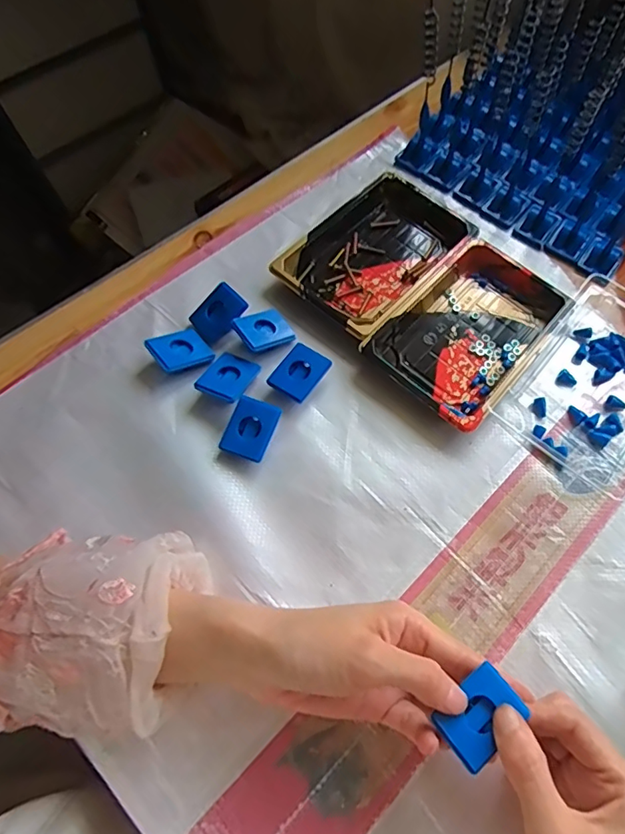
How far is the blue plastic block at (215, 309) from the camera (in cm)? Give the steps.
Opposite edges: (237, 293), (198, 335)
Actual span ≈ 4.7 cm
Apparent span = √((237 − 198)² + (335 − 293)²) = 57 px
Focal length ≈ 520 px
Distance = focal length × actual span / apparent span = 520 × 4.7 / 57 = 42.9 cm
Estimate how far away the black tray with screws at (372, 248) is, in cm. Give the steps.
Opposite edges: (312, 305), (436, 201)
Actual span ≈ 14.4 cm
Apparent span = √((436 − 312)² + (305 − 201)²) = 162 px
Distance = focal length × actual span / apparent span = 520 × 14.4 / 162 = 46.2 cm
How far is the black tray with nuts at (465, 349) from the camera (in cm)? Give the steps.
Opposite edges: (514, 262), (413, 394)
Actual span ≈ 13.8 cm
Apparent span = √((514 − 413)² + (394 − 262)²) = 166 px
Distance = focal length × actual span / apparent span = 520 × 13.8 / 166 = 43.2 cm
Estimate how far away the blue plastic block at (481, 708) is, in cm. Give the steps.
Opposite edges: (511, 685), (449, 747)
Actual span ≈ 4.6 cm
Apparent span = √((511 − 449)² + (747 − 685)²) = 88 px
Distance = focal length × actual span / apparent span = 520 × 4.6 / 88 = 27.2 cm
